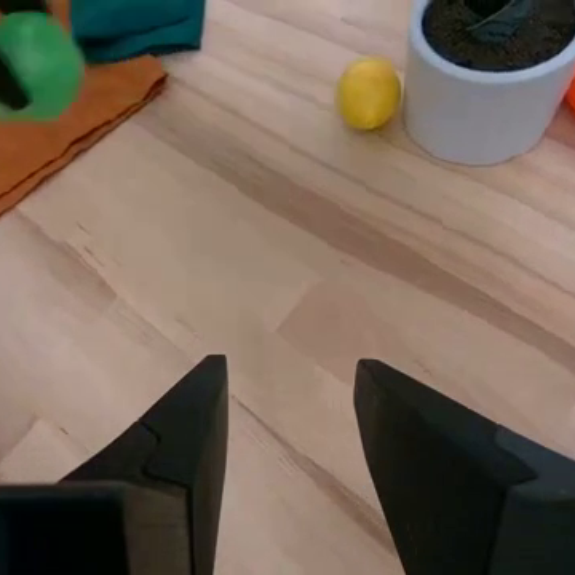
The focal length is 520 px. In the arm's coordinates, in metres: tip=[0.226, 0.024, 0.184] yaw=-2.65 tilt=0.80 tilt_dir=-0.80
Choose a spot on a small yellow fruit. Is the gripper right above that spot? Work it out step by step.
Small yellow fruit: pixel (369, 93)
Where the gripper would land: (352, 464)
Error right in the image ≈ 0.034 m
Error up in the image ≈ 0.224 m
Image right, in the arm's axes = (cos(yaw), sin(yaw)) = (cos(-2.65), sin(-2.65)) = (-0.882, -0.472)
Image up, in the arm's axes = (-sin(yaw), cos(yaw)) = (0.472, -0.882)
Move = error right * image right + error up * image up = 0.034 * (-0.882, -0.472) + 0.224 * (0.472, -0.882) = (0.076, -0.214) m
Goal = tip + move = (0.226, 0.024) + (0.076, -0.214) = (0.302, -0.190) m
Length of the move = sqrt(0.076^2 + (-0.214)^2) = 0.227 m
Lined up (within 0.02 m)? 0.227 >= 0.02, so no
